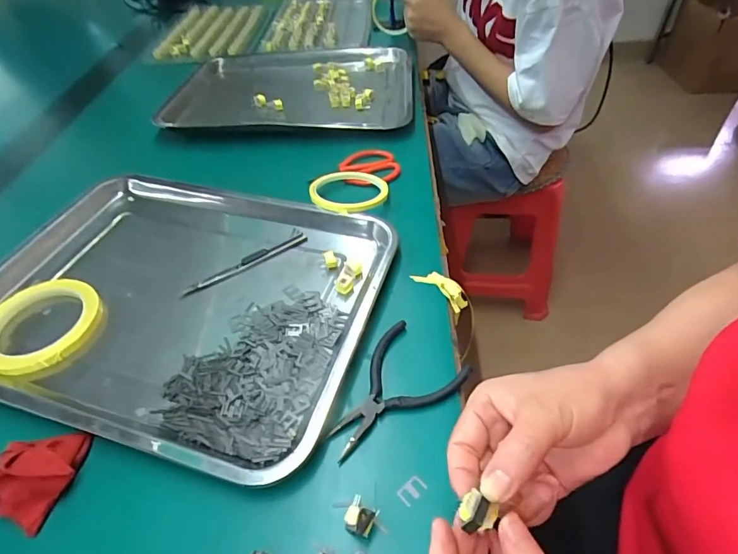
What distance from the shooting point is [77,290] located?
1.434 feet

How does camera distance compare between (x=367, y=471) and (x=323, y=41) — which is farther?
(x=323, y=41)

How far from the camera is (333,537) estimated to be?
286 millimetres

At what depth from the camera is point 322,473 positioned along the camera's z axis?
12.36 inches

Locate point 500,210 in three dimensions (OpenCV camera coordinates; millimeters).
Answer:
(314, -159, 1054)

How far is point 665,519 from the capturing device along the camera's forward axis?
24.1cm

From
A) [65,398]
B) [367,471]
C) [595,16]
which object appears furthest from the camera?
[595,16]

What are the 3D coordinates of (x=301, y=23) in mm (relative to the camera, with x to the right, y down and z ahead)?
(-134, -503, 877)

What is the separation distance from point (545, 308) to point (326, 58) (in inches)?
34.72

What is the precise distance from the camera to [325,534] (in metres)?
0.287

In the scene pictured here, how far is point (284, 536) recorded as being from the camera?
0.942ft

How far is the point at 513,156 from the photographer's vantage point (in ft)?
2.977

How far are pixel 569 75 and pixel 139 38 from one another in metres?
1.014

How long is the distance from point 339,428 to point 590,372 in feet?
0.586

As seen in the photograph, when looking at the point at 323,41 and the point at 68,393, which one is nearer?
the point at 68,393

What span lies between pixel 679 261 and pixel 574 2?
1179 millimetres

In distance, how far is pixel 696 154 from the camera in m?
1.740

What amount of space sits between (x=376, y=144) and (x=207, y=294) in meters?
0.309

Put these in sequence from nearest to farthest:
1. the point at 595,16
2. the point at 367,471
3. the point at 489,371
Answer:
1. the point at 367,471
2. the point at 595,16
3. the point at 489,371

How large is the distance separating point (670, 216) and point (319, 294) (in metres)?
1.694

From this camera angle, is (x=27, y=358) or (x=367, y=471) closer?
(x=367, y=471)

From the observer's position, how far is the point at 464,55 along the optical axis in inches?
32.70

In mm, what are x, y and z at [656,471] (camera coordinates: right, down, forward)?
(162, 110, 249)
